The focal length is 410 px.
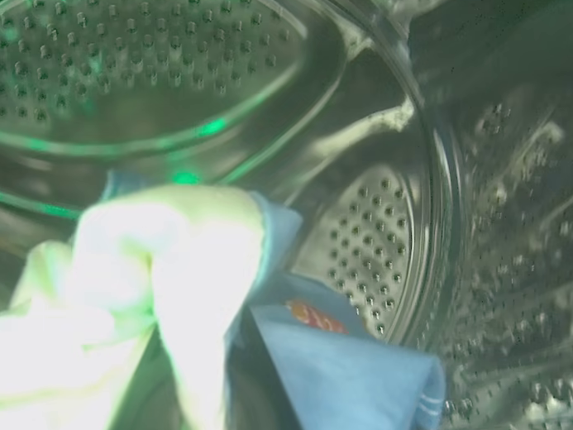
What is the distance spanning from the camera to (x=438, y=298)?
35.2 cm

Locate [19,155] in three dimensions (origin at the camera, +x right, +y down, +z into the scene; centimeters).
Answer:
(-20.3, -4.7, 28.5)

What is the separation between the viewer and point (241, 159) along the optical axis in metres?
0.336

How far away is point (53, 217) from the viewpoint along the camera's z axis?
29.7cm

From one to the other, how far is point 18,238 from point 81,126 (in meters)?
0.100

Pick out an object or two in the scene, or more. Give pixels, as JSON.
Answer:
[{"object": "clothes", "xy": [117, 291]}, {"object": "steel drum", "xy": [125, 58]}]

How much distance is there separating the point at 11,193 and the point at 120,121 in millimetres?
103

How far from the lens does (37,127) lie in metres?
0.287

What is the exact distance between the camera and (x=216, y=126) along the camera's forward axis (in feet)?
1.075

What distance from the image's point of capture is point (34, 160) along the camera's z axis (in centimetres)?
29.0

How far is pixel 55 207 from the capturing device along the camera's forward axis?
0.297 metres

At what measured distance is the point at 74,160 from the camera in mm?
298

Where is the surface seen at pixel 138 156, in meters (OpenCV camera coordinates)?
(-0.115, -0.046, 0.309)
